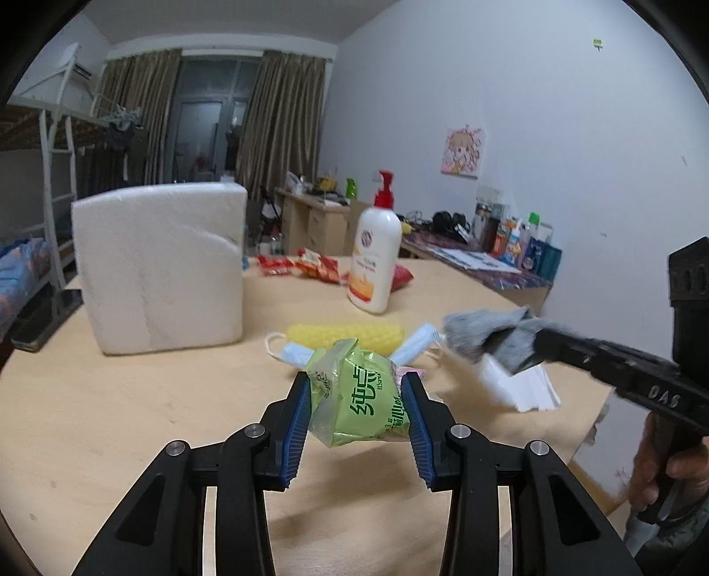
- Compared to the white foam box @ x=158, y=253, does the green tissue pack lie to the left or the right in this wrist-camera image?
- right
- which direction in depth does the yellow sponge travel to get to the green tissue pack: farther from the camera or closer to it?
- closer
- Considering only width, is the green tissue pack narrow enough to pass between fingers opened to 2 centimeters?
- nope
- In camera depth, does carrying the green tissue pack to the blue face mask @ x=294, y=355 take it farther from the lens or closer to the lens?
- farther
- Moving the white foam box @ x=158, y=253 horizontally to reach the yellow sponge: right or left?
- right
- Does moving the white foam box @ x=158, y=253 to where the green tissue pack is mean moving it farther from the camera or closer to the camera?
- closer
